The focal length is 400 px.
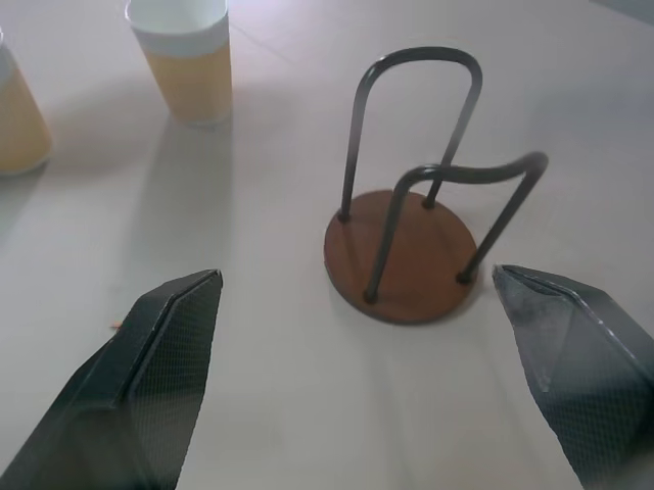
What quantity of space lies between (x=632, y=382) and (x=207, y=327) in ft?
0.257

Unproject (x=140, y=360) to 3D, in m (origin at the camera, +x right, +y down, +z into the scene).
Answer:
(-0.028, 0.018, 0.062)

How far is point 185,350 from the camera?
0.075 metres

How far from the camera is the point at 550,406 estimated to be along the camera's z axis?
79 millimetres

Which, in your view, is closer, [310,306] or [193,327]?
[193,327]

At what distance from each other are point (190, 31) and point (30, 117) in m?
0.130

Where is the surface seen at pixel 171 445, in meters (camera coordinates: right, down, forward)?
(-0.026, 0.035, 0.070)

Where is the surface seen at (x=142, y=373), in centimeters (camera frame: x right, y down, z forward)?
(-2.7, 2.0, 6.1)

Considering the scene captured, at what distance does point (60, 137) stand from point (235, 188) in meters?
0.148

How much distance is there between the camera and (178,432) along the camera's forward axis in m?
0.072

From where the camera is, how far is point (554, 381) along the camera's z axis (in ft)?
0.256

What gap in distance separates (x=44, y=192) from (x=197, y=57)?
0.474ft

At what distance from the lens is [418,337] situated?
0.237 metres

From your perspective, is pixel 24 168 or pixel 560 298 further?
pixel 24 168

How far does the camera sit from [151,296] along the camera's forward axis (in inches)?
3.03

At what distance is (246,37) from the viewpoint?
41.5 cm

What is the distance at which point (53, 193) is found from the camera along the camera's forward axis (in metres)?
0.279

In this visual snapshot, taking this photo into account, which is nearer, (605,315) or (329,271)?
(605,315)

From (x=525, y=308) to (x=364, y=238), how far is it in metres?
0.181

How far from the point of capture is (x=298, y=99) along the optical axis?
0.360 m

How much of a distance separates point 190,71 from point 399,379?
0.852ft
